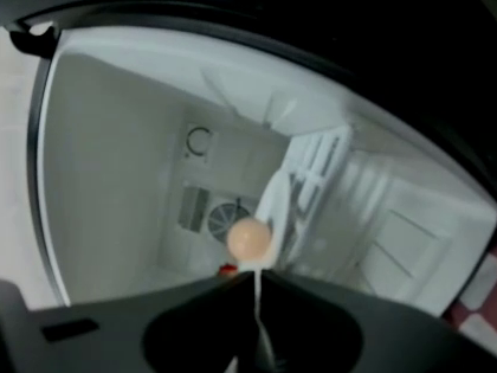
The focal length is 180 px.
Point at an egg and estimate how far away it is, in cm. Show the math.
Position in the image: (249, 237)
Edge pixels: (246, 218), (251, 261)
Apparent size = sqrt((251 - 246)^2 + (261 - 218)^2) = 43 px
True size: about 3.8 cm
Distance from the camera = focal length * true size / apparent size = 180 * 3.8 / 43 = 15.9 cm
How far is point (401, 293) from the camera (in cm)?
18.1
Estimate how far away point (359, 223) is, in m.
0.30
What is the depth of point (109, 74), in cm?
10.6
